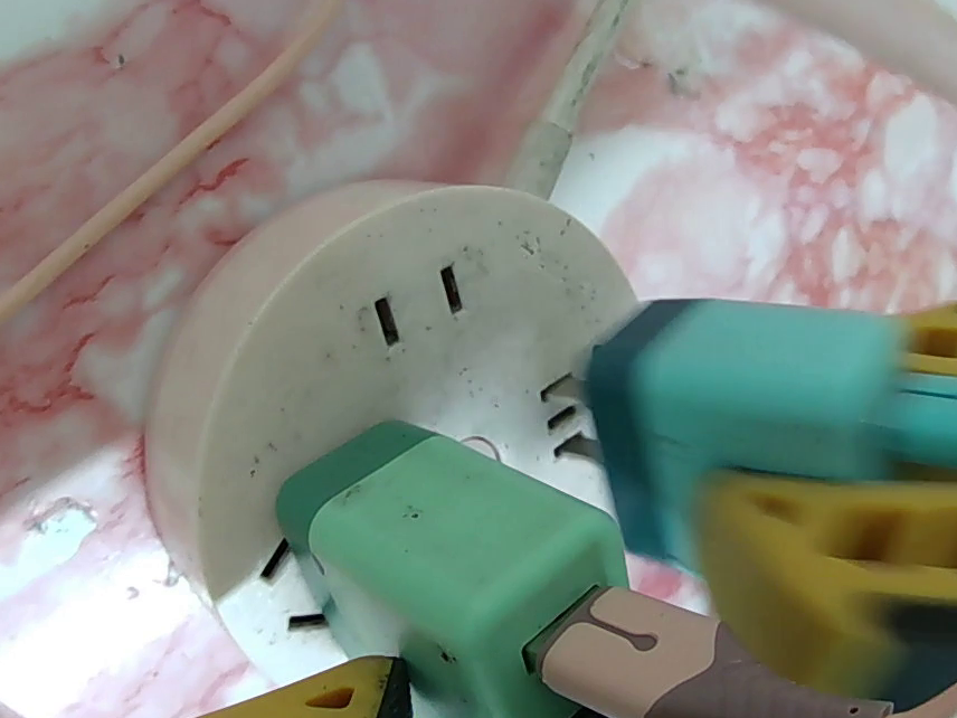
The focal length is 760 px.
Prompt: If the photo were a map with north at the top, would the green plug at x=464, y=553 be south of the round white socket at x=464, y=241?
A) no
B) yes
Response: B)

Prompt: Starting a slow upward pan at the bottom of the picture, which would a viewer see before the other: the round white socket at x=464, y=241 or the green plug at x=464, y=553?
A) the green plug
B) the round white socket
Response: A)

